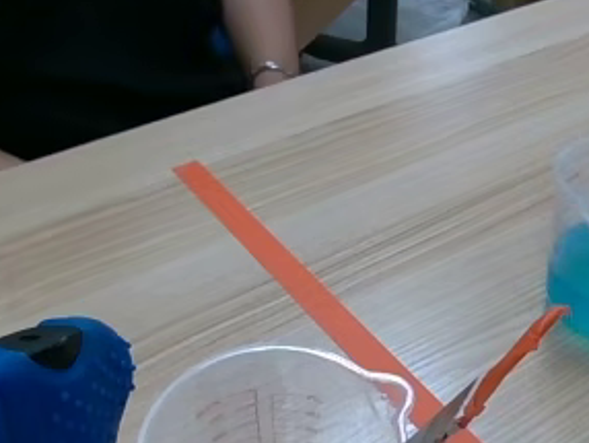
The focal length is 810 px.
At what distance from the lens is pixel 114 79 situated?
761 millimetres

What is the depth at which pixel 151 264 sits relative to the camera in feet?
1.61

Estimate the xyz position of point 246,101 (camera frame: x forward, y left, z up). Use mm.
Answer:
(642, 35, 90)

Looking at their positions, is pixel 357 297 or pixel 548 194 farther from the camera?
pixel 548 194

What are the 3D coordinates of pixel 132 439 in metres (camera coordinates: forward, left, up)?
(0.388, 0.077, -0.105)

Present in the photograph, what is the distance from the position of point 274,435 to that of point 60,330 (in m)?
0.24

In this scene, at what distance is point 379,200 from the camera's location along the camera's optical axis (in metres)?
0.54

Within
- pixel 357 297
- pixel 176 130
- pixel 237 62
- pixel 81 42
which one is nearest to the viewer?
pixel 357 297

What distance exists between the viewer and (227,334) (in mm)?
443

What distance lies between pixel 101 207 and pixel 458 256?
0.754 feet

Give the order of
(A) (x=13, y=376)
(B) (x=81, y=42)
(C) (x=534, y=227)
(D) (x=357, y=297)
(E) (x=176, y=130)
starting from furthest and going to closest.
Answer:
(B) (x=81, y=42), (E) (x=176, y=130), (C) (x=534, y=227), (D) (x=357, y=297), (A) (x=13, y=376)

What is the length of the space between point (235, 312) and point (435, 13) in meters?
1.81

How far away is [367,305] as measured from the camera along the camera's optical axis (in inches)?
17.97

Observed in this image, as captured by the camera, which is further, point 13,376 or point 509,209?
point 509,209

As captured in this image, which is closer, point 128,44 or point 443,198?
point 443,198

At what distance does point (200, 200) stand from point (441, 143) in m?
0.18

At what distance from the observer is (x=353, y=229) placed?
513 millimetres

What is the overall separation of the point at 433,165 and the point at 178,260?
19.2 cm

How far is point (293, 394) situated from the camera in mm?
316

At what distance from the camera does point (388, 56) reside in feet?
2.29

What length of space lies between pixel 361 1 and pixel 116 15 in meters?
1.42

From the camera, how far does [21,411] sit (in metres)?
0.09

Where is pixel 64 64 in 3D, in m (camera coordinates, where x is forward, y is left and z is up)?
(0.738, 0.194, 0.132)
